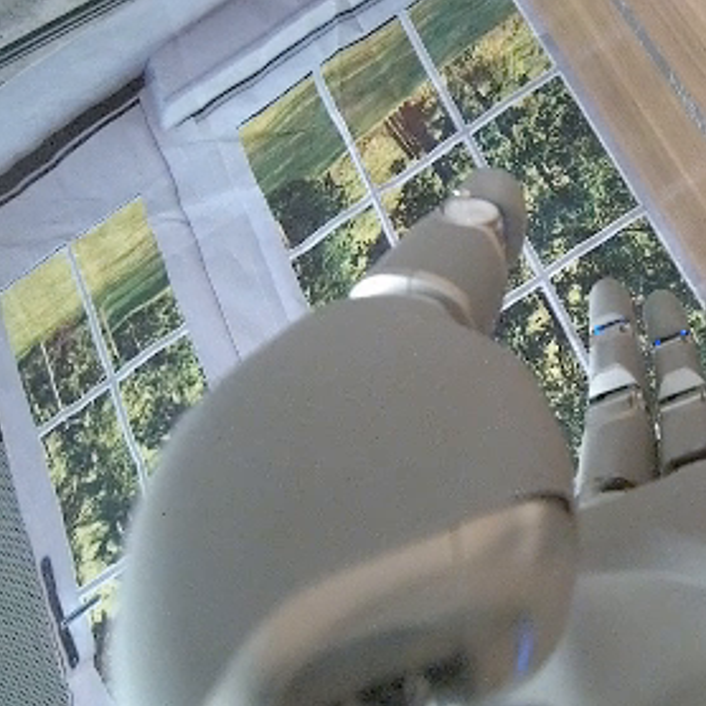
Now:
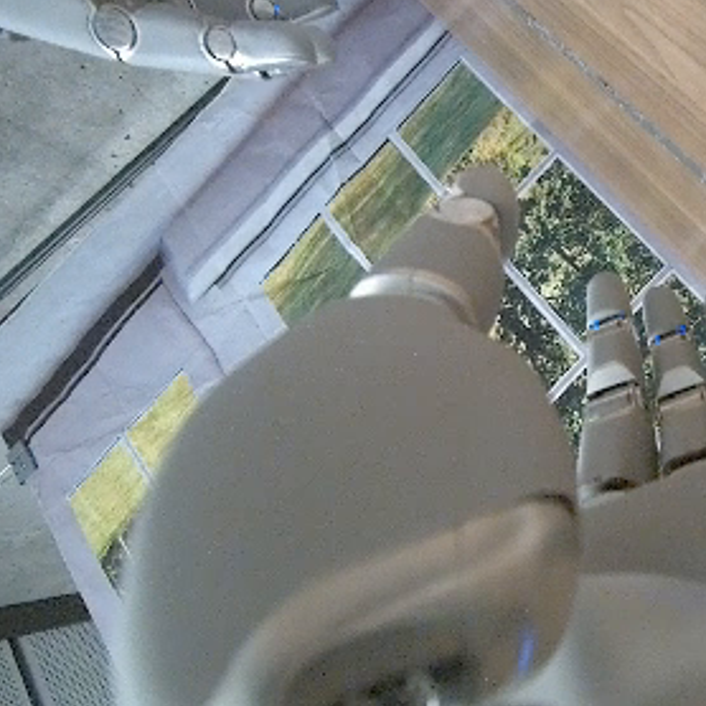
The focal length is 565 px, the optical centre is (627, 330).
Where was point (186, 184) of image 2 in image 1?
[185, 11]
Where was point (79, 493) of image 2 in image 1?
[11, 291]
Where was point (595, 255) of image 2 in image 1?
[573, 179]
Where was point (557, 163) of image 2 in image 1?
[556, 80]
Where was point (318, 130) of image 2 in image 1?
out of view
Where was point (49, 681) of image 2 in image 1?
out of view
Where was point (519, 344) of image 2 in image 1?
hidden
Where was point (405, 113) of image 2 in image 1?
out of view
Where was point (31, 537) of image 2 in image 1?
out of view
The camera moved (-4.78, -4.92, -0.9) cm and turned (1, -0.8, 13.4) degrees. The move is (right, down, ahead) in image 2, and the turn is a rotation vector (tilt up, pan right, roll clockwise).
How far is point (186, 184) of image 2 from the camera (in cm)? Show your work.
Match in image 1: (185, 11)
Lens distortion: small, but non-square pixels can throw off triangulation
Depth by eye ≈ 81.6 cm
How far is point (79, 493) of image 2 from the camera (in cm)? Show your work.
Match in image 1: (11, 291)
Lens distortion: small, but non-square pixels can throw off triangulation
Depth by eye ≈ 76.1 cm
